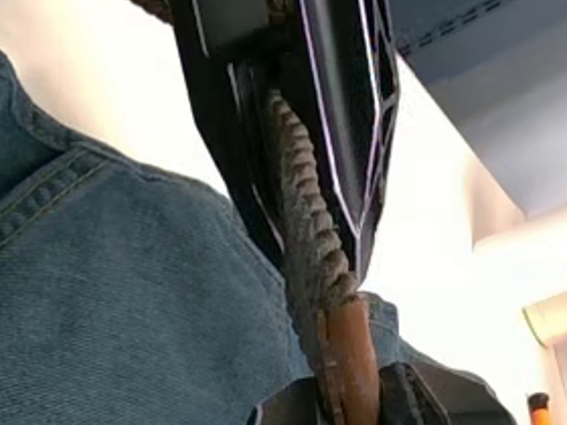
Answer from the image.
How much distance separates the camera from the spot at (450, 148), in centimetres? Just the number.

70.4

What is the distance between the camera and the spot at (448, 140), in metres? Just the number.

0.708

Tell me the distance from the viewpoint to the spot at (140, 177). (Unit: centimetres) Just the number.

28.5

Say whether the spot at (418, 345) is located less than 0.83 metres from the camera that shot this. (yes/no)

Yes

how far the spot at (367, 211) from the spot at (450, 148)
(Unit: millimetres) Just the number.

557

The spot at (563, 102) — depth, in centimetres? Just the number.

90.3

